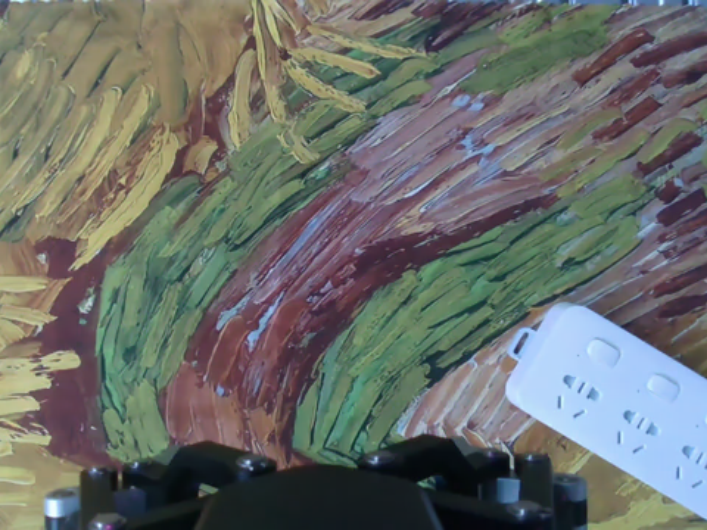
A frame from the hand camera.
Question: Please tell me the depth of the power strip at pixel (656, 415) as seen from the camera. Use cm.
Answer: ~40.0 cm

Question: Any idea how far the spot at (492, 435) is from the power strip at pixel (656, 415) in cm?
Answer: ~9.5 cm

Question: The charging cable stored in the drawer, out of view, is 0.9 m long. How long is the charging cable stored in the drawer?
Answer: The charging cable is 0.9 m long.

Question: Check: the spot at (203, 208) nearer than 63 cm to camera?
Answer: yes

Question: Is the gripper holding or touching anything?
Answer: The gripper doesn't appear to be holding anything.

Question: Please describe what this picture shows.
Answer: A black gripper at the bottom edge faces a surface covered with a painting-like print of thick green, yellow and reddish-brown strokes, with a white power strip lying at the right.

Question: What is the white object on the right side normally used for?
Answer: Plugging in electrical devices

